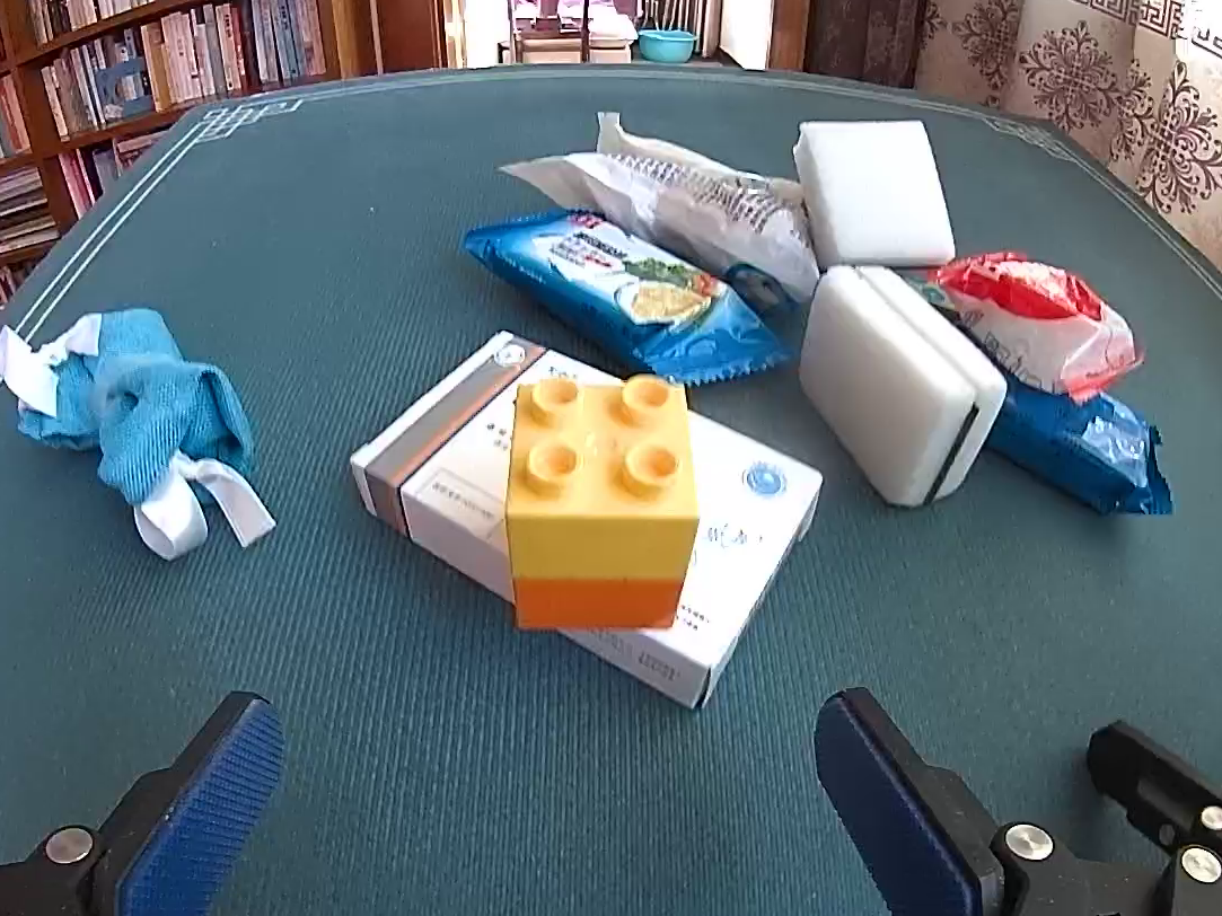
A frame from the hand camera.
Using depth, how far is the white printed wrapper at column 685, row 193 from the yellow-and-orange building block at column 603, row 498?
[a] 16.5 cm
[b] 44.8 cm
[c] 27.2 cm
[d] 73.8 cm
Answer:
a
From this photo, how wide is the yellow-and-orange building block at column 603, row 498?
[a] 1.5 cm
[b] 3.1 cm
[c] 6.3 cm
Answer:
b
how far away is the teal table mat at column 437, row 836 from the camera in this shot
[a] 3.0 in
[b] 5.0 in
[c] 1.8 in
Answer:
b
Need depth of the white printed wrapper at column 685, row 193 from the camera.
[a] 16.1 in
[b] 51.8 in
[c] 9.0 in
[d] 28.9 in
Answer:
c
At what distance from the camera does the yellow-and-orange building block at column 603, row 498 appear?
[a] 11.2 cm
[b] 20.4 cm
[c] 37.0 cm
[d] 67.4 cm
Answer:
a
